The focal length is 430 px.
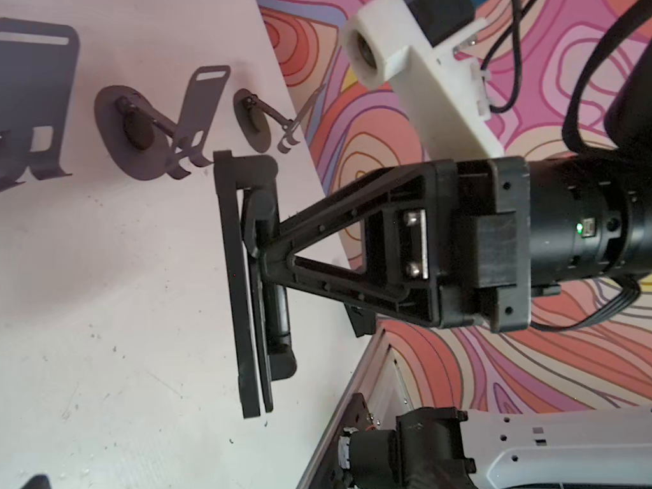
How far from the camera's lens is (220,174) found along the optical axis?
18.3 cm

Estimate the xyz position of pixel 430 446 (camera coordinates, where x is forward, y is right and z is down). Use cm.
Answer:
(47.2, 10.0, 19.4)

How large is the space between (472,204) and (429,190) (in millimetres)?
18

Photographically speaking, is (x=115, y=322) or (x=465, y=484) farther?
(x=465, y=484)

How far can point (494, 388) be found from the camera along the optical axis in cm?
80.5

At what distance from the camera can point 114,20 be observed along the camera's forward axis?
14.61 inches

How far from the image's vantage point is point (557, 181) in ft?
0.731

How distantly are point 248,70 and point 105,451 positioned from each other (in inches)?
19.96

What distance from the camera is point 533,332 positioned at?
769 mm

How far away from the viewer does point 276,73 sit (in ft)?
2.272

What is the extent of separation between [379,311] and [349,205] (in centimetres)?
4.8

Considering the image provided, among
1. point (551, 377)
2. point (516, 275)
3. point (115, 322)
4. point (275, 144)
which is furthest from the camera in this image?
point (551, 377)

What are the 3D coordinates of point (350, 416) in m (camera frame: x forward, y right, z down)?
(0.592, 0.027, 0.216)

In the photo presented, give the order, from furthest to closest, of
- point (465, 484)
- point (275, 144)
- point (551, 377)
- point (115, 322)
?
point (551, 377), point (275, 144), point (465, 484), point (115, 322)

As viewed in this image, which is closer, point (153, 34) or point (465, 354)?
point (153, 34)

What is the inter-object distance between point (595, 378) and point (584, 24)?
469 millimetres

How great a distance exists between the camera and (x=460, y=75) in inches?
8.57

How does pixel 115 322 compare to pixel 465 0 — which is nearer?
pixel 465 0

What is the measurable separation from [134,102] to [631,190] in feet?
1.080

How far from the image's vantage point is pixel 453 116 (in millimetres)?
219

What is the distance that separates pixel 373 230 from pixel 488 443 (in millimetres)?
336

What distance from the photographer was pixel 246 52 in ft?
2.023

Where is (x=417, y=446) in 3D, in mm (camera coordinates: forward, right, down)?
(478, 89, 197)
